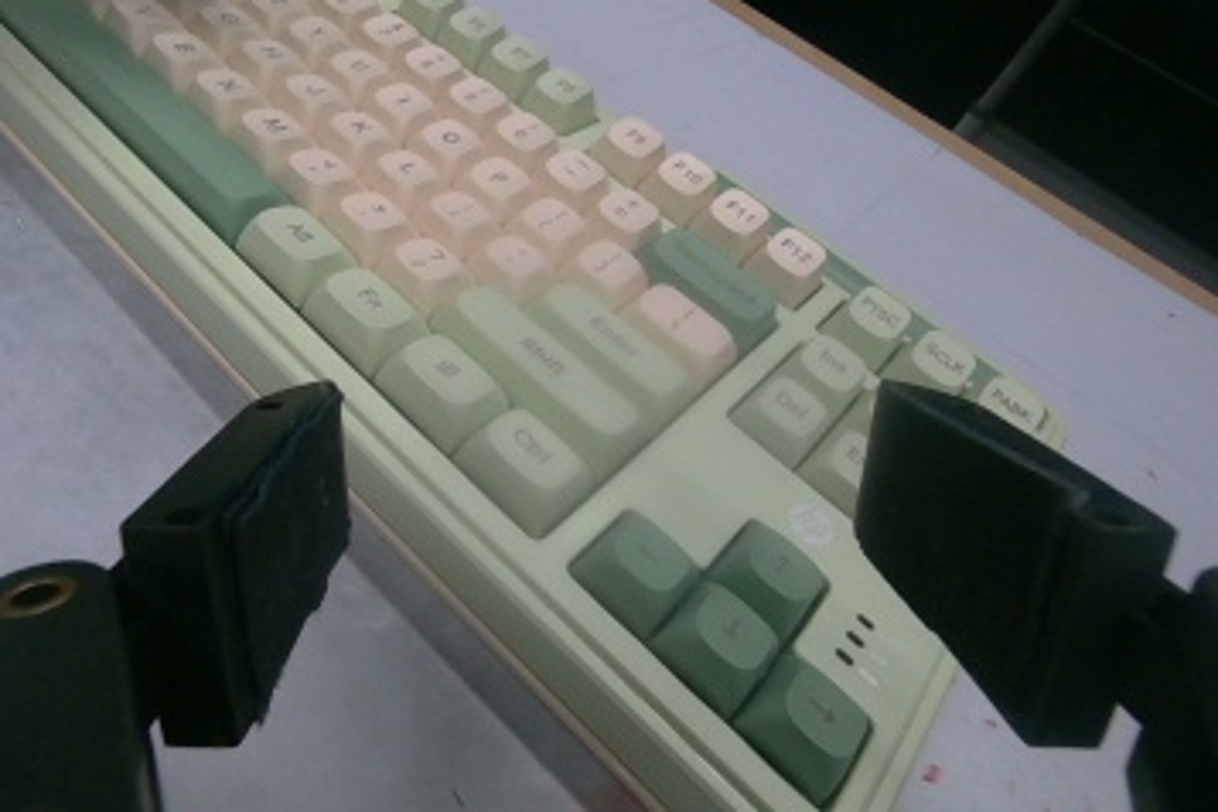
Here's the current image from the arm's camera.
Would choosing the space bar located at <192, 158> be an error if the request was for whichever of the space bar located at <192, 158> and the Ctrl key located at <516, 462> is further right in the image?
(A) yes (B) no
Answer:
(A) yes
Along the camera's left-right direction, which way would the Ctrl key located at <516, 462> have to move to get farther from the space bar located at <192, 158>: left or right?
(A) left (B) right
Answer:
(B) right
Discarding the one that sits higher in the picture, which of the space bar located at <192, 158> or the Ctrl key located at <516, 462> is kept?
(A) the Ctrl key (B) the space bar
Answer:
(A) the Ctrl key
